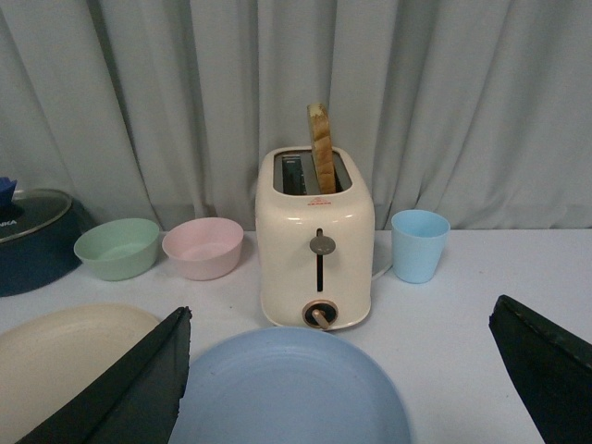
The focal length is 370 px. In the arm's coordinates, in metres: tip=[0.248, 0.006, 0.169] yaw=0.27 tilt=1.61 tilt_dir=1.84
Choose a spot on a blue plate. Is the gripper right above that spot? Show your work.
Blue plate: pixel (291, 388)
Going straight down, the gripper lands: below the image
Offset right in the image ≈ -0.021 m
Offset up in the image ≈ 0.170 m
Image right, in the arm's axes = (cos(yaw), sin(yaw)) = (cos(0.27), sin(0.27)) = (0.964, 0.267)
Image up, in the arm's axes = (-sin(yaw), cos(yaw)) = (-0.267, 0.964)
Move = offset right * image right + offset up * image up = -0.021 * (0.964, 0.267) + 0.170 * (-0.267, 0.964) = (-0.066, 0.158) m
Goal = tip + move = (0.248, 0.006) + (-0.066, 0.158) = (0.182, 0.164) m
Distance to move = sqrt((-0.066)^2 + 0.158^2) = 0.171 m
Lined up (within 0.02 m)? 0.171 >= 0.02, so no
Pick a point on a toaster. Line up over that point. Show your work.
Toaster: pixel (315, 251)
Going straight down, the gripper lands: below the image
Offset right in the image ≈ 0.006 m
Offset up in the image ≈ 0.217 m
Image right, in the arm's axes = (cos(yaw), sin(yaw)) = (cos(0.27), sin(0.27)) = (0.964, 0.267)
Image up, in the arm's axes = (-sin(yaw), cos(yaw)) = (-0.267, 0.964)
Move = offset right * image right + offset up * image up = 0.006 * (0.964, 0.267) + 0.217 * (-0.267, 0.964) = (-0.052, 0.211) m
Goal = tip + move = (0.248, 0.006) + (-0.052, 0.211) = (0.196, 0.217) m
Distance to move = sqrt((-0.052)^2 + 0.211^2) = 0.217 m
Lined up before moving (within 0.02 m)? 0.217 >= 0.02, so no
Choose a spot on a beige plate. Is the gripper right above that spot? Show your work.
Beige plate: pixel (66, 356)
Going straight down, the gripper lands: below the image
Offset right in the image ≈ -0.270 m
Offset up in the image ≈ 0.210 m
Image right, in the arm's axes = (cos(yaw), sin(yaw)) = (cos(0.27), sin(0.27)) = (0.964, 0.267)
Image up, in the arm's axes = (-sin(yaw), cos(yaw)) = (-0.267, 0.964)
Move = offset right * image right + offset up * image up = -0.270 * (0.964, 0.267) + 0.210 * (-0.267, 0.964) = (-0.316, 0.130) m
Goal = tip + move = (0.248, 0.006) + (-0.316, 0.130) = (-0.068, 0.136) m
Distance to move = sqrt((-0.316)^2 + 0.130^2) = 0.342 m
Lined up (within 0.02 m)? 0.342 >= 0.02, so no
